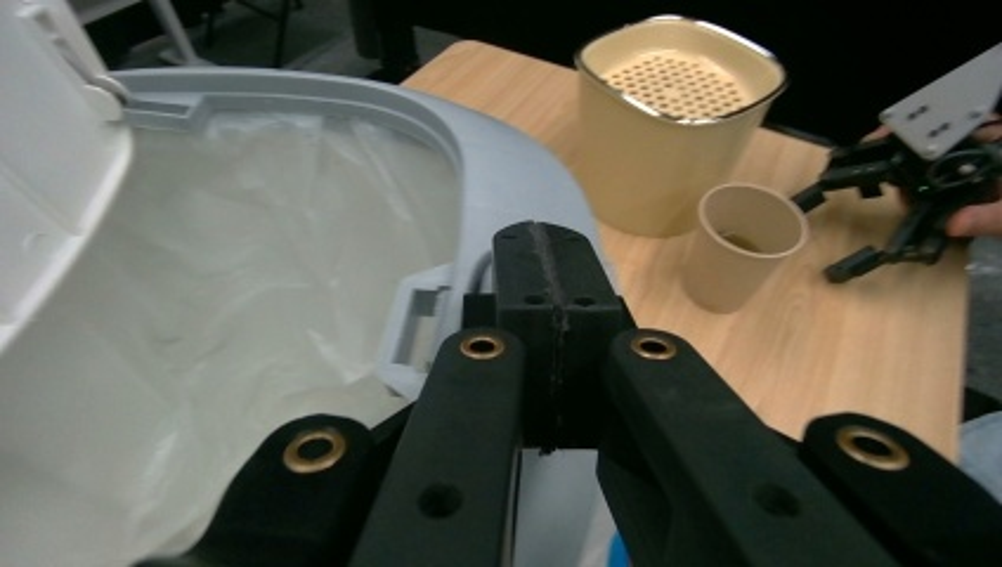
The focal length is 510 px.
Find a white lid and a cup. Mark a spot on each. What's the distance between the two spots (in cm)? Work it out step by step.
White lid: pixel (67, 138), depth ≈ 15.7 cm
Cup: pixel (750, 235), depth ≈ 40.6 cm
Offset in the image plane ≈ 33.2 cm
Depth offset = 40.6 - 15.7 = 24.9 cm
Straight-line distance = √(offset in the image plane² + depth offset²) = √(33.2² + 24.9²) = 41.5 cm
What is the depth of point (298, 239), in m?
0.227
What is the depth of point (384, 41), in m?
1.512
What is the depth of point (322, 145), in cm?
18.4
